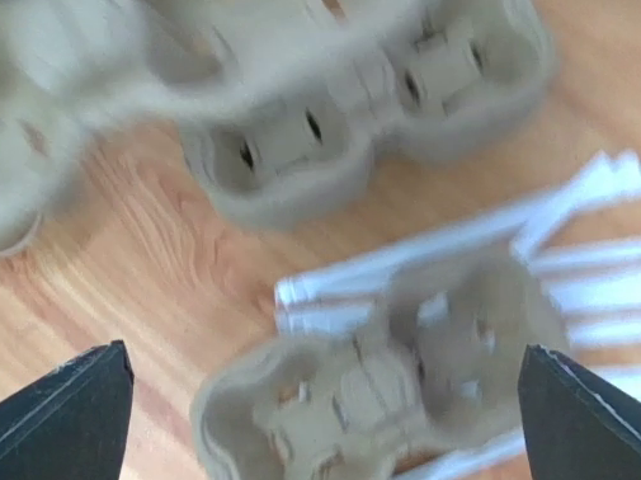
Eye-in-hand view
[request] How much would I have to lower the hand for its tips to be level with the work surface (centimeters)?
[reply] 35.1
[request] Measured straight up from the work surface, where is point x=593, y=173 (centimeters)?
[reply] 0.0
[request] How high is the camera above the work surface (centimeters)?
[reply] 50.0
